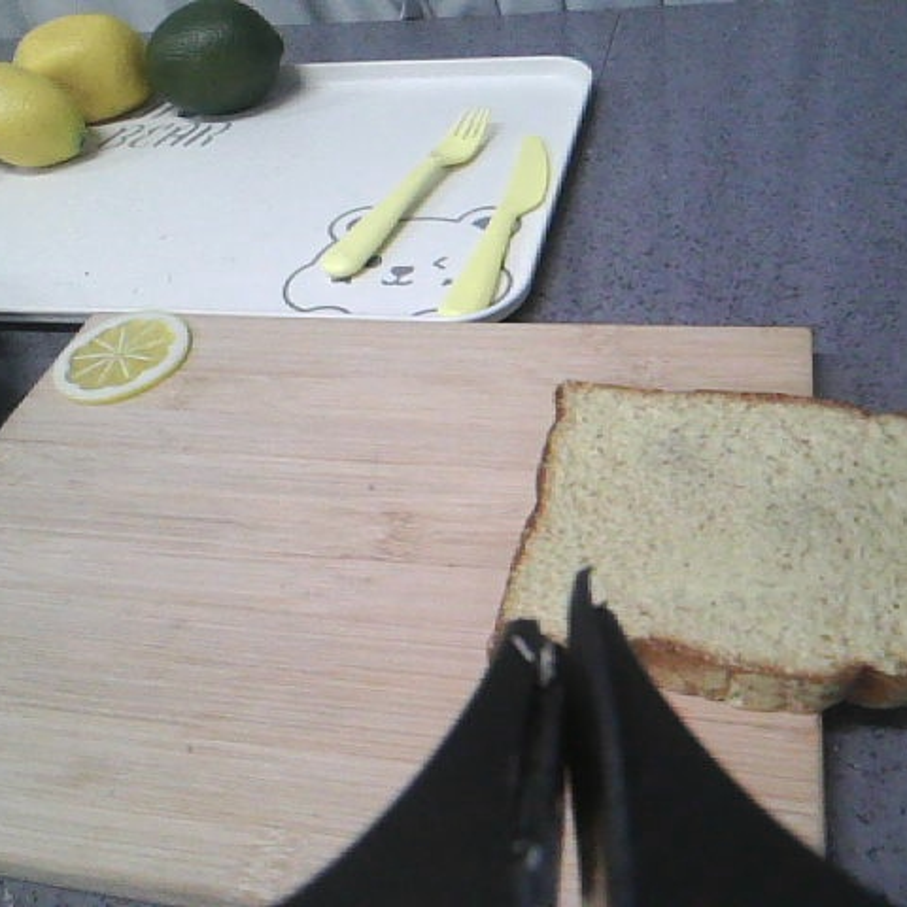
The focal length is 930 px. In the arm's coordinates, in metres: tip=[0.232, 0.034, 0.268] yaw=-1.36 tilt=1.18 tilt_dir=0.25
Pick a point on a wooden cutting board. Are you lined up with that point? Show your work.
Wooden cutting board: at (225, 581)
Where the gripper would land if lowered straight down: below the picture
Offset right in the picture ≈ -0.132 m
Offset up in the picture ≈ 0.136 m
Picture right, in the arm's axes = (cos(yaw), sin(yaw)) = (cos(-1.36), sin(-1.36)) = (0.209, -0.978)
Picture up, in the arm's axes = (-sin(yaw), cos(yaw)) = (0.978, 0.209)
Move = offset right × picture right + offset up × picture up = -0.132 × (0.209, -0.978) + 0.136 × (0.978, 0.209) = (0.105, 0.158) m
New position = tip + move = (0.232, 0.034) + (0.105, 0.158) = (0.337, 0.192) m
Length of the move = √(0.105² + 0.158²) = 0.190 m
Lined up (within 0.02 m)? 0.190 ≥ 0.02, so no
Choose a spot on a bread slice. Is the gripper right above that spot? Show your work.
Bread slice: at (788, 552)
Where the gripper would land if lowered straight down: below the picture
Offset right in the picture ≈ 0.055 m
Offset up in the picture ≈ 0.116 m
Picture right, in the arm's axes = (cos(yaw), sin(yaw)) = (cos(-1.36), sin(-1.36)) = (0.209, -0.978)
Picture up, in the arm's axes = (-sin(yaw), cos(yaw)) = (0.978, 0.209)
Move = offset right × picture right + offset up × picture up = 0.055 × (0.209, -0.978) + 0.116 × (0.978, 0.209) = (0.125, -0.030) m
New position = tip + move = (0.232, 0.034) + (0.125, -0.030) = (0.357, 0.004) m
Length of the move = √(0.125² + (-0.030)²) = 0.129 m
Lined up (within 0.02 m)? 0.129 ≥ 0.02, so no
